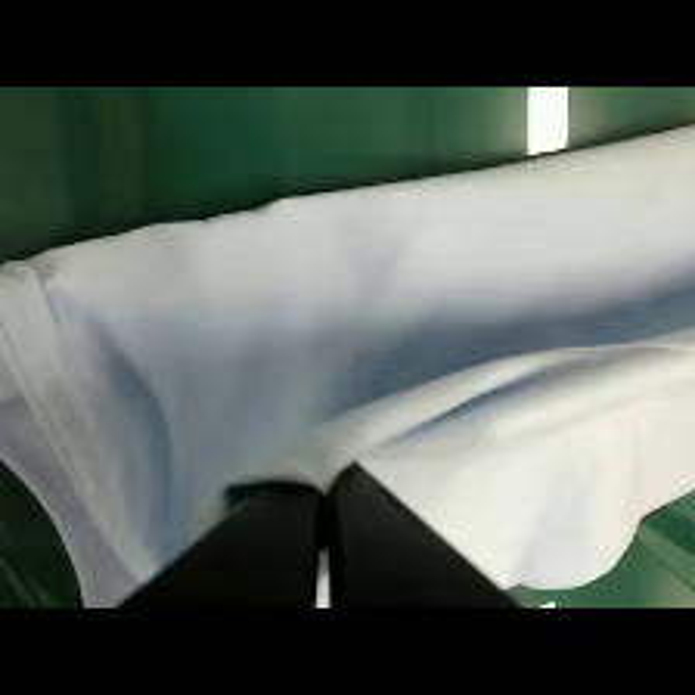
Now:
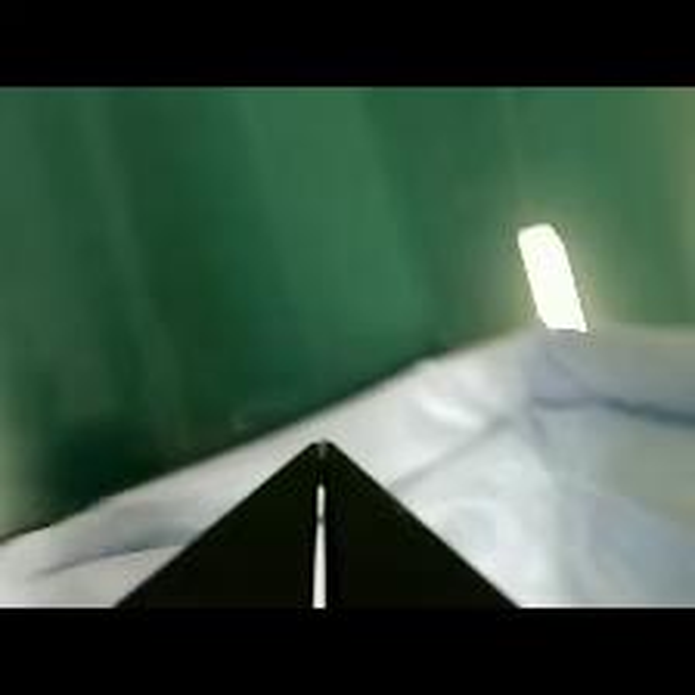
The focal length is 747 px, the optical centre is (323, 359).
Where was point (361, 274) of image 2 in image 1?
out of view
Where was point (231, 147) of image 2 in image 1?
out of view
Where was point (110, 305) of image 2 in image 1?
out of view
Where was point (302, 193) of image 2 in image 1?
out of view
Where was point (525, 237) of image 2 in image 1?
out of view
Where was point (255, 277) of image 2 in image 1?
out of view
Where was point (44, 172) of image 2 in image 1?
out of view
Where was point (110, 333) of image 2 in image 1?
out of view
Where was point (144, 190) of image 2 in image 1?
out of view
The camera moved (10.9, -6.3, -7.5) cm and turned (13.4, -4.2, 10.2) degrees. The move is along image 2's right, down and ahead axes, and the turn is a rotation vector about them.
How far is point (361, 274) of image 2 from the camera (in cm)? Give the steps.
Same point in image 1: out of view, so can't triangulate
Depth by eye ~ 30.5 cm
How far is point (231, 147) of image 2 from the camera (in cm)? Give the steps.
Same point in image 1: out of view, so can't triangulate
Depth by eye ~ 28.6 cm
